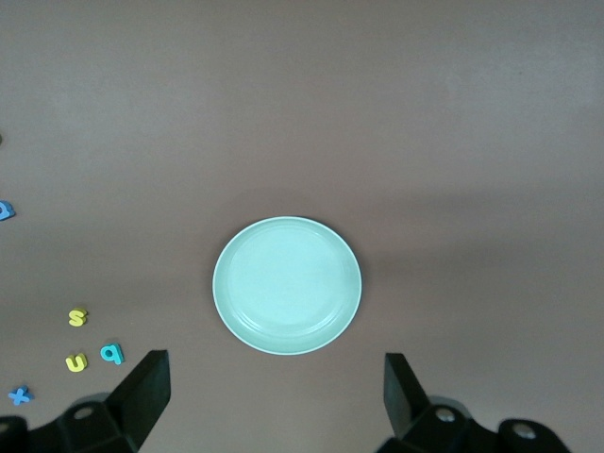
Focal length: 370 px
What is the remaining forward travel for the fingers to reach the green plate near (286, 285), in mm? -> 343
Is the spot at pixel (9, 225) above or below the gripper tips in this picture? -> above
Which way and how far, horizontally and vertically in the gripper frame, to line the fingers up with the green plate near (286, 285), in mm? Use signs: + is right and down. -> -11, 61
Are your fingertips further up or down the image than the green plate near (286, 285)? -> down
